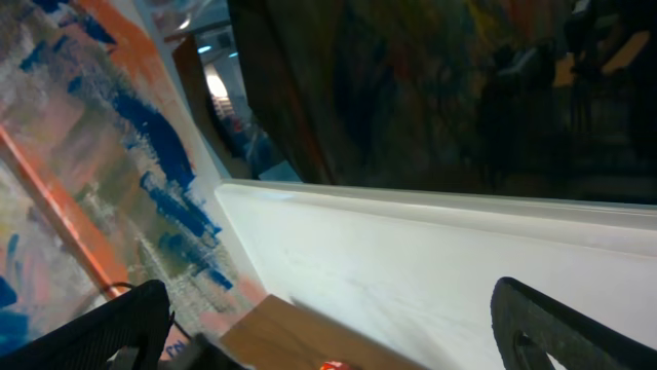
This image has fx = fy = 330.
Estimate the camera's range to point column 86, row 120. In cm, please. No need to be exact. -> 100
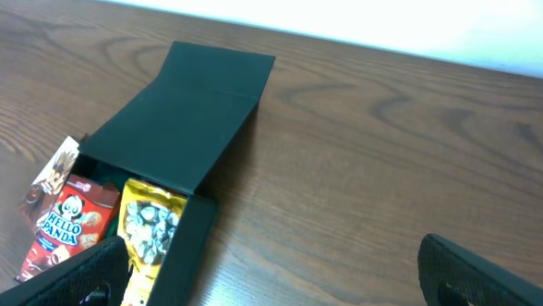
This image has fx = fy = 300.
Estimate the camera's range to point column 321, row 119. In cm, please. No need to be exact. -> 43
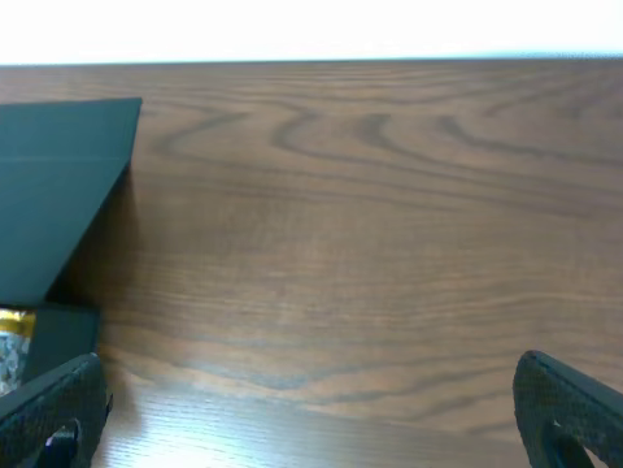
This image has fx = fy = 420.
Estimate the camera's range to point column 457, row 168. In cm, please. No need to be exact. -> 40
